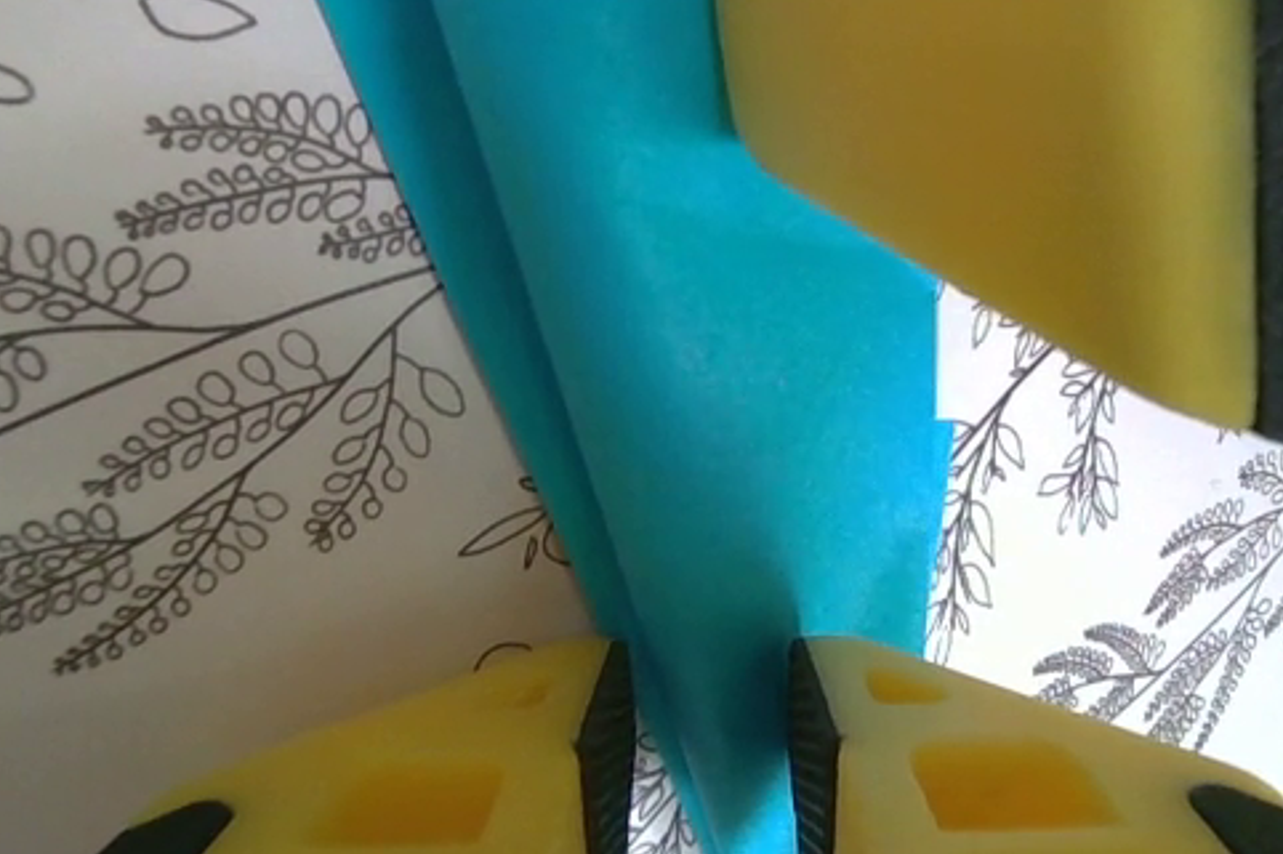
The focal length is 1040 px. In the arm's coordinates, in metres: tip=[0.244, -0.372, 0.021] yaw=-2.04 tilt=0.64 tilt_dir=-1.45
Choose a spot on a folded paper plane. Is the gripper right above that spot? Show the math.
Folded paper plane: pixel (629, 195)
Where the gripper would land: (696, 671)
Error right in the image: about -0.007 m
Error up in the image: about 0.045 m
Image right, in the arm's axes = (cos(yaw), sin(yaw)) = (cos(-2.04), sin(-2.04)) = (-0.452, -0.892)
Image up, in the arm's axes = (-sin(yaw), cos(yaw)) = (0.892, -0.452)
Move = error right * image right + error up * image up = -0.007 * (-0.452, -0.892) + 0.045 * (0.892, -0.452) = (0.043, -0.014) m
Target = tip + move = (0.244, -0.372) + (0.043, -0.014) = (0.287, -0.386) m
Length of the move = sqrt(0.043^2 + (-0.014)^2) = 0.045 m
Lined up (within 0.02 m)? 0.045 >= 0.02, so no
